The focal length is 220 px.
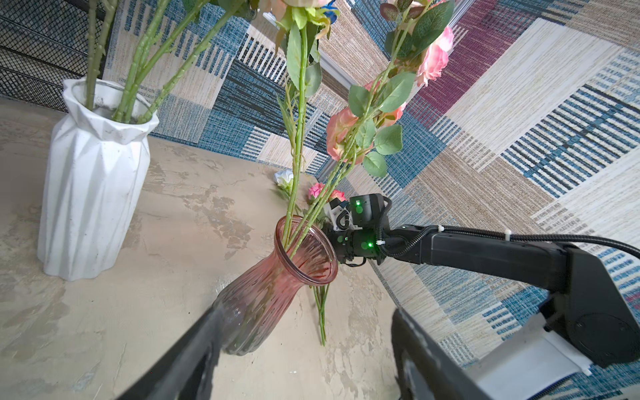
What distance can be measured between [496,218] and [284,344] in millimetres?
645

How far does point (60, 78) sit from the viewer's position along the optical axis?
0.42 metres

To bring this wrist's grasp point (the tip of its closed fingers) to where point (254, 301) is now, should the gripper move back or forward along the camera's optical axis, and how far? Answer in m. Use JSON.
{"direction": "forward", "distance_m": 0.214}

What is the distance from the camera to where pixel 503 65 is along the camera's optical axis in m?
0.65

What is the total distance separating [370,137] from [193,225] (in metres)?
0.38

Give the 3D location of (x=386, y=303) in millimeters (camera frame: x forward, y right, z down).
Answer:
(713, 252, 328)

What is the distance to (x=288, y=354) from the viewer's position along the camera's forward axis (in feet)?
1.34

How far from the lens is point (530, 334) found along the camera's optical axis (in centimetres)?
33.2

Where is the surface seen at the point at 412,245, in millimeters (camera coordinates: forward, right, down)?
(406, 190, 89)

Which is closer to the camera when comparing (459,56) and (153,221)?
(153,221)

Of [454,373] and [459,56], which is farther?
[459,56]

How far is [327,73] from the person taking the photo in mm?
672

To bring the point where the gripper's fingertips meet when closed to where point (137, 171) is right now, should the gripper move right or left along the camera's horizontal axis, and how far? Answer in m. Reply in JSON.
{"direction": "left", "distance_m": 0.184}

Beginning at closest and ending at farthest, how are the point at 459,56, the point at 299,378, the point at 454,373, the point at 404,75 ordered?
the point at 454,373 < the point at 404,75 < the point at 299,378 < the point at 459,56

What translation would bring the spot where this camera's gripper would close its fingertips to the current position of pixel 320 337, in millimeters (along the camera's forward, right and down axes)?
(381, 28, 236)

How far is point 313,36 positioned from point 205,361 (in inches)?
8.88

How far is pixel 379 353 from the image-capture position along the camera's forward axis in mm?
552

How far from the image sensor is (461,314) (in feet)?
2.19

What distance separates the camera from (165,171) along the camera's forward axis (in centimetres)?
51.5

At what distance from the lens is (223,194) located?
0.58m

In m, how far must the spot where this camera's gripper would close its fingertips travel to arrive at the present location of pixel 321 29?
0.21

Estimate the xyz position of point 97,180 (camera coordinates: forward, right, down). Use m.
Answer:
(0.218, -0.204, -0.011)

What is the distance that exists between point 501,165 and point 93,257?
0.90 metres

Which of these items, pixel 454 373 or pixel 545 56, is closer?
pixel 454 373

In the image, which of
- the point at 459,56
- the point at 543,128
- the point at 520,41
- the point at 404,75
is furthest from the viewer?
the point at 459,56

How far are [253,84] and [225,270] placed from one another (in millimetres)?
470

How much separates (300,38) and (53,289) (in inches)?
15.83
